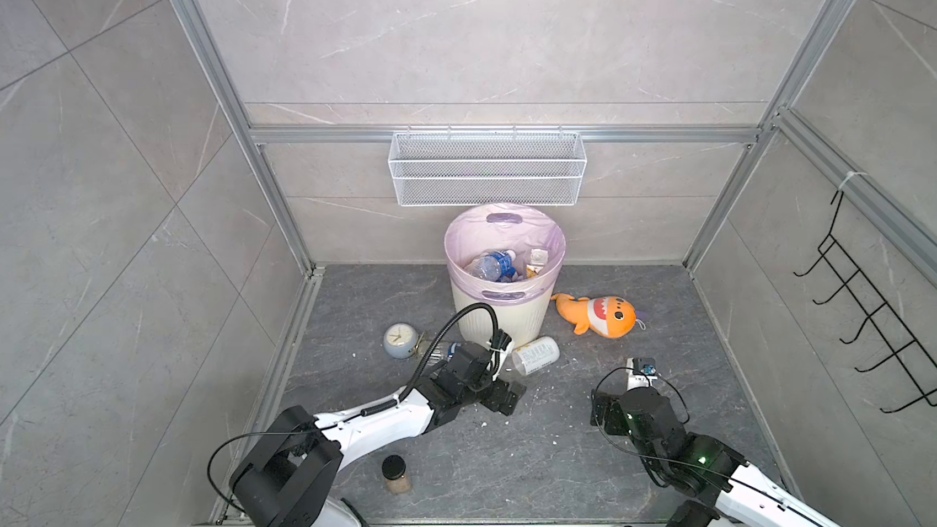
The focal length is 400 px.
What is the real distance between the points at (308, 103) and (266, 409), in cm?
71.2
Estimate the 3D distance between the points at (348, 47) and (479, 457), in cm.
88.9
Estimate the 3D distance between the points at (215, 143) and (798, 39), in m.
1.216
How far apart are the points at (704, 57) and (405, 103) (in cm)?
63.1
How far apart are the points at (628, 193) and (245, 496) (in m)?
1.038
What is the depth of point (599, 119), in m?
0.920
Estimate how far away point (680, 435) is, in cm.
59.8
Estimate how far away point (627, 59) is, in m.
0.818
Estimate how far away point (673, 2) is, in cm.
74.9
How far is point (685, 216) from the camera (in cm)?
113.4
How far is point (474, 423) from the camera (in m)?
0.917
